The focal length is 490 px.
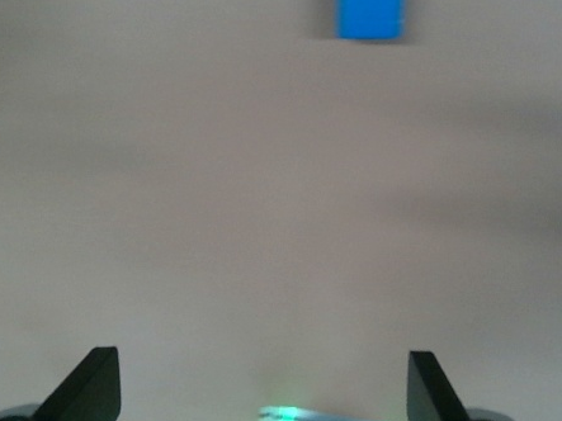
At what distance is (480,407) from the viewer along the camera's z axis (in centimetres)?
62.9

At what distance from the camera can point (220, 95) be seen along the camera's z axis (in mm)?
497

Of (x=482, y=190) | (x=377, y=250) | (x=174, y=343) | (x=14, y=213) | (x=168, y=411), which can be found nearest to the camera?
(x=482, y=190)

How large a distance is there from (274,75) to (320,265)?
0.728ft

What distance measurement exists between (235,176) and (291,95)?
0.358 ft

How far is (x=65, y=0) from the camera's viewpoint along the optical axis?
0.476 meters

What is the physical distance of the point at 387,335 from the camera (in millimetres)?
599

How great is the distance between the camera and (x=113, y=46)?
49.0cm

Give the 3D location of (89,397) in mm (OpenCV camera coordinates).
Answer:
(-50, 49, 132)

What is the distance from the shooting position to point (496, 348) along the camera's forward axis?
0.585 metres

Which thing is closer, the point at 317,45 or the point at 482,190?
the point at 317,45

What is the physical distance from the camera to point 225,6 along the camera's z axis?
459 millimetres

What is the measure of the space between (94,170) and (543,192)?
19.04 inches

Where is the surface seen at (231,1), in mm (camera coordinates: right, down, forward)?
(-47, -198, 456)

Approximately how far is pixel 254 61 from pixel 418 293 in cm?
31.8

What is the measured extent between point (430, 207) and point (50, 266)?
0.463 m

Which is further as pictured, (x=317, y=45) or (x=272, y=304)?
(x=272, y=304)

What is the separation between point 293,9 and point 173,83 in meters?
0.143

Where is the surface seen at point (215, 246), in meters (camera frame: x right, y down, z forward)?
(-0.076, 0.041, 0.576)

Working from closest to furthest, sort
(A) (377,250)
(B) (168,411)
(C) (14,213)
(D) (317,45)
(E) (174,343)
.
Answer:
(D) (317,45) < (A) (377,250) < (C) (14,213) < (E) (174,343) < (B) (168,411)

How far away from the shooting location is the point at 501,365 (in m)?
0.596

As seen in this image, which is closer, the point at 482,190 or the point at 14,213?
the point at 482,190

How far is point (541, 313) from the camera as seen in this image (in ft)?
1.826
